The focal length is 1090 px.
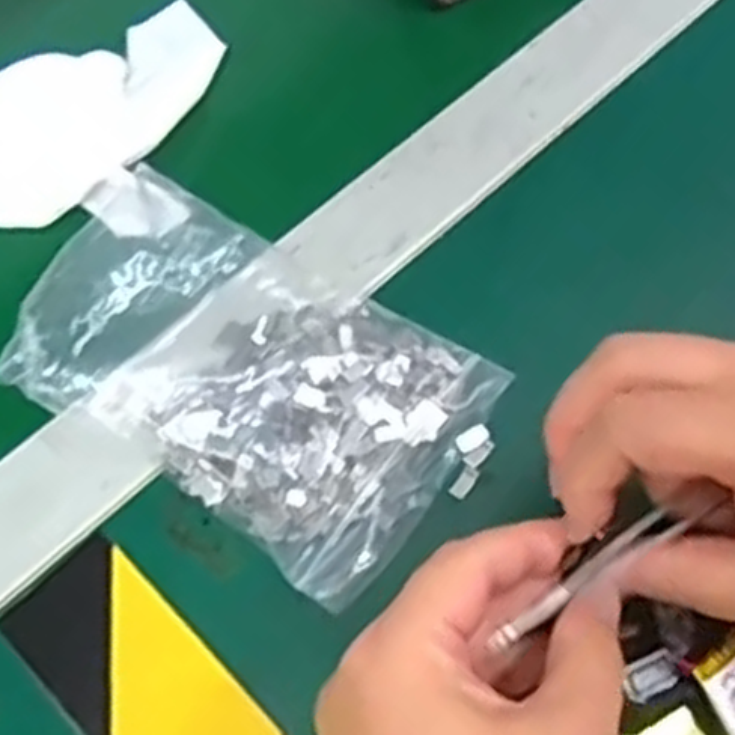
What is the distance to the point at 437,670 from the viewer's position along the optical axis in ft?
0.836

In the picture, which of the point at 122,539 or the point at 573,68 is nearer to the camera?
the point at 122,539

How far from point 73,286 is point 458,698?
18.0 cm

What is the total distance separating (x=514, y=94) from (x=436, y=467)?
160mm

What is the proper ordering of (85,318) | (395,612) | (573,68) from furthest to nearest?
(573,68)
(85,318)
(395,612)

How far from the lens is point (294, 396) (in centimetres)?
36.2

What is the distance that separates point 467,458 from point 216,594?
0.286ft

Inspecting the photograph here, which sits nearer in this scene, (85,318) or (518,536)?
(518,536)

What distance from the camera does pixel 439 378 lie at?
0.365m

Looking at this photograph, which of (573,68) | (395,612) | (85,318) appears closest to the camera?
(395,612)

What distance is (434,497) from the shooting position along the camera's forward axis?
0.350m

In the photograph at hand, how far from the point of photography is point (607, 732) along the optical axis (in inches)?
10.04

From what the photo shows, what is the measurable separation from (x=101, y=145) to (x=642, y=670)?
0.279 metres

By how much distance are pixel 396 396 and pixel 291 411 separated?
1.35 inches

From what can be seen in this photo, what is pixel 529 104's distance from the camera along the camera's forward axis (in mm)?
420

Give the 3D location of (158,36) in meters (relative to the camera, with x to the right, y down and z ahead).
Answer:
(-0.084, -0.136, 0.453)

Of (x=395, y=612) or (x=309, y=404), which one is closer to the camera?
(x=395, y=612)

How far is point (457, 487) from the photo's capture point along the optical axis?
352 mm

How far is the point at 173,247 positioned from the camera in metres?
0.360

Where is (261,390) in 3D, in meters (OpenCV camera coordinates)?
(-0.034, 0.007, 0.363)

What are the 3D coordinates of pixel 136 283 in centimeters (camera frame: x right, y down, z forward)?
(-7.1, -2.7, 35.2)

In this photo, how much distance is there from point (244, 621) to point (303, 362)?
8.3 centimetres

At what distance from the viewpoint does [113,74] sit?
0.439 meters
